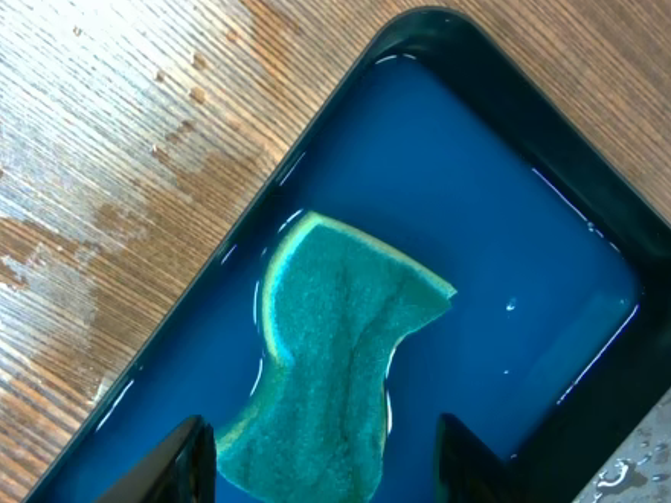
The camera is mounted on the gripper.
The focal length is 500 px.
[request] Give the straight-line distance between the green sponge located at column 348, row 296 and the tool tip. Tell me briefly.
[reply] approx 9.5 cm
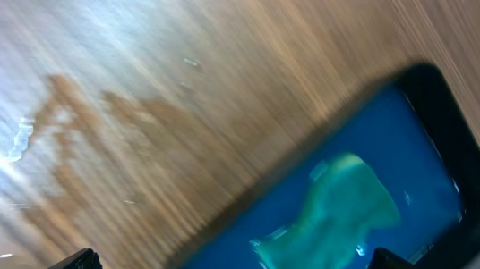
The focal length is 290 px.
[request] Give the straight-line distance between the green sponge located at column 307, row 253 and the tool tip. Tell me briefly.
[reply] approx 15.0 cm
